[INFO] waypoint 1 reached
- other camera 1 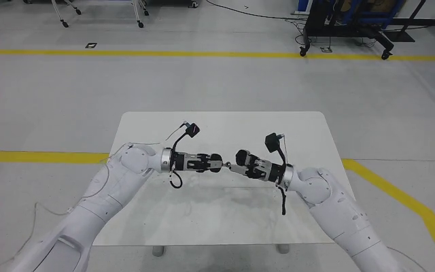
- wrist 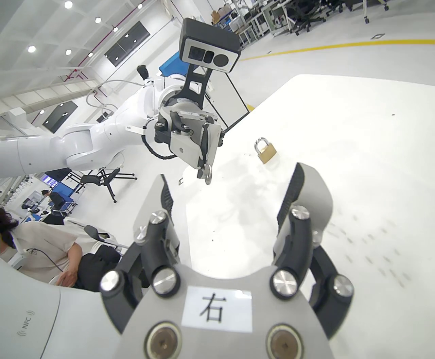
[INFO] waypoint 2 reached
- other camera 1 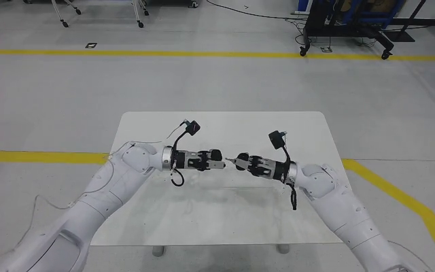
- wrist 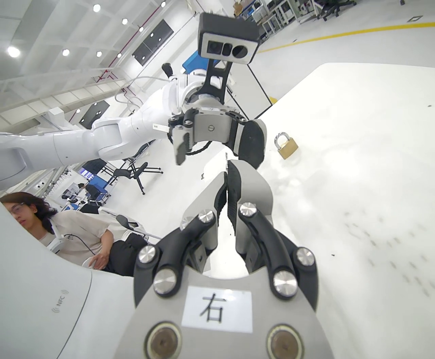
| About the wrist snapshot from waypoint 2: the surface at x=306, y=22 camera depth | 373.2 cm |
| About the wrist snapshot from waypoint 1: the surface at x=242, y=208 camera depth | 35.5 cm |
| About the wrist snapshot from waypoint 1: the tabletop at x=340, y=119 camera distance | 33.5 cm |
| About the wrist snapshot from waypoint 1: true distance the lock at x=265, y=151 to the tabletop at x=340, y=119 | 16.8 cm |
